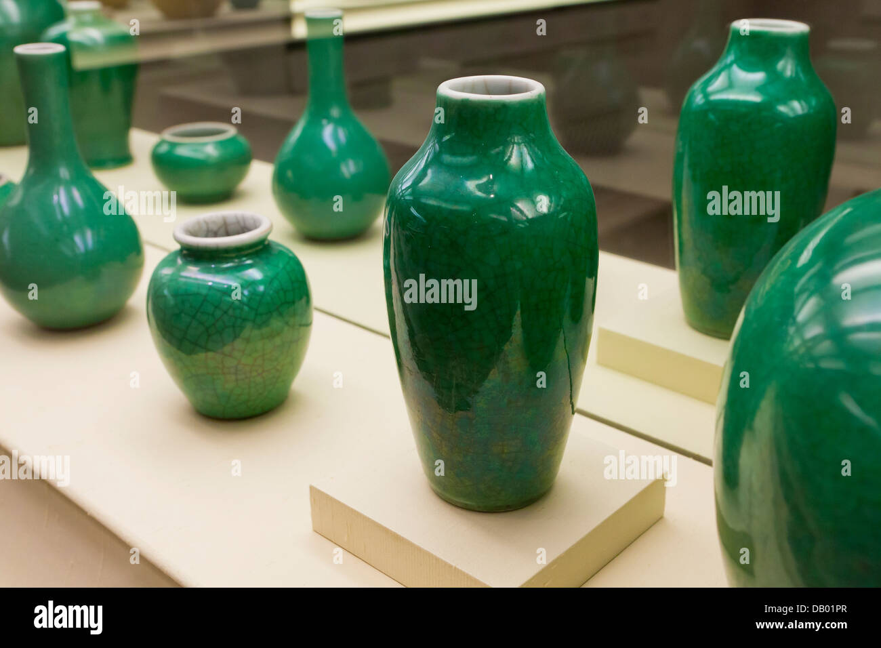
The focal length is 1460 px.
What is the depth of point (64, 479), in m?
0.775
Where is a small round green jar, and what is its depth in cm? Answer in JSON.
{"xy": [230, 314], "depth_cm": 77.9}
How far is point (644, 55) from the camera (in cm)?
99.0
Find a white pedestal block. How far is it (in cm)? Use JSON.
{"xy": [484, 541], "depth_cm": 68.1}
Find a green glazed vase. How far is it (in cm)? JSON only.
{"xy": [489, 291], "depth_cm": 63.8}
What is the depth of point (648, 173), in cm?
103.7
